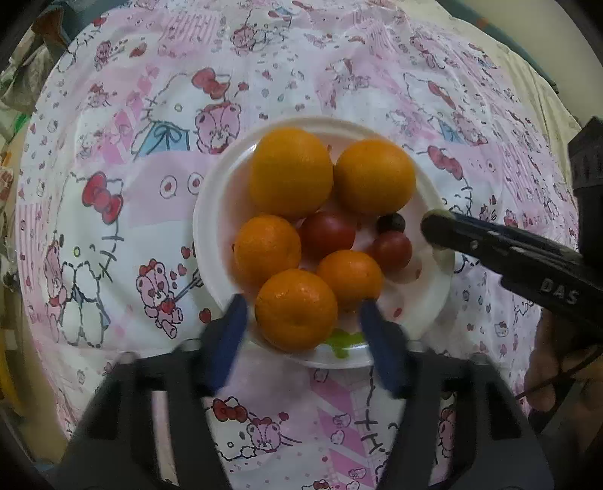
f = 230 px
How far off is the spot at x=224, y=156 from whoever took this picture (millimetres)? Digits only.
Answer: 151
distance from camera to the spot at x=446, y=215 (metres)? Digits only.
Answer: 0.125
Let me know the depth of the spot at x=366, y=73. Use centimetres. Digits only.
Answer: 23.9
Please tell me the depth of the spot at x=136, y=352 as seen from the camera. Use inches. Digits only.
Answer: 4.4
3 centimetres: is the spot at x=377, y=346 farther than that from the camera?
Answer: yes
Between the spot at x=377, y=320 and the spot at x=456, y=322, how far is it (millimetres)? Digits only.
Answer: 132
